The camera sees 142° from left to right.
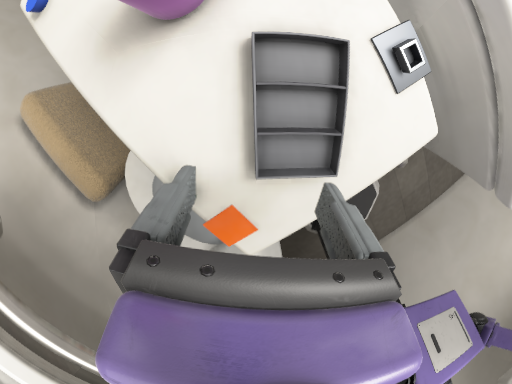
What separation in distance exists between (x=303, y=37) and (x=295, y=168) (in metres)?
0.154

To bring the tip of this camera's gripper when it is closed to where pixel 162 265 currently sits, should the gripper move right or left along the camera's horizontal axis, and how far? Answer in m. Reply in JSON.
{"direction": "left", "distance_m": 0.031}

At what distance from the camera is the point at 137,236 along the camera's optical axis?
0.244ft

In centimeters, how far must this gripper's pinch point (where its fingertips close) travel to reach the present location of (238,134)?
10.4

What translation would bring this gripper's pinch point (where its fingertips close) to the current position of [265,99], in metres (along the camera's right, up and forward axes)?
(0.008, 0.099, 0.055)

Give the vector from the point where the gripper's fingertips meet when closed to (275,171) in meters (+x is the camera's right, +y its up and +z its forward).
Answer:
(0.021, 0.023, 0.093)

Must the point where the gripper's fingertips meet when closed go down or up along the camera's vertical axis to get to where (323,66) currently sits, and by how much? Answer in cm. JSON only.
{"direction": "up", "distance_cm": 13.6}

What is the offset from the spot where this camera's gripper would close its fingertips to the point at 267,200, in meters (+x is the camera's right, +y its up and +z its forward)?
(0.013, -0.013, 0.128)

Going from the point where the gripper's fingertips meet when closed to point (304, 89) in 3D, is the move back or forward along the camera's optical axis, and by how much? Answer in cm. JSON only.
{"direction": "forward", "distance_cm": 4.9}

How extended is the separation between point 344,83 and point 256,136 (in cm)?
11.2

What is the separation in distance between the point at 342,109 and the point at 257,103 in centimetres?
9.4

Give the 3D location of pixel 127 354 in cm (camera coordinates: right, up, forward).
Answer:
(-3.0, -3.7, 3.0)

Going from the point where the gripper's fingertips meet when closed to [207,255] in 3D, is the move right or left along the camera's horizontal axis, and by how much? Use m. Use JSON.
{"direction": "left", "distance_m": 0.018}

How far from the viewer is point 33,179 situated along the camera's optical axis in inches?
16.62

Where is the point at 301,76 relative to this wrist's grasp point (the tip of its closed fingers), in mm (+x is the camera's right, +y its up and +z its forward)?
(47, 123, 42)

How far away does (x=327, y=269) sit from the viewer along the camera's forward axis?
0.065 m

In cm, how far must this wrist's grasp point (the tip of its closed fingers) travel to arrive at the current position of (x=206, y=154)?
11.8

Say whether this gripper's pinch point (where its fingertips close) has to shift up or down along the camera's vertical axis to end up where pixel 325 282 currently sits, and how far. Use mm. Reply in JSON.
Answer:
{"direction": "down", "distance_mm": 31}

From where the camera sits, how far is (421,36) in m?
0.270

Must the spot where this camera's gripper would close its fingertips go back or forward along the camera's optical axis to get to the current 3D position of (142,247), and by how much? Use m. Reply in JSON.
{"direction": "back", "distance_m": 0.093}
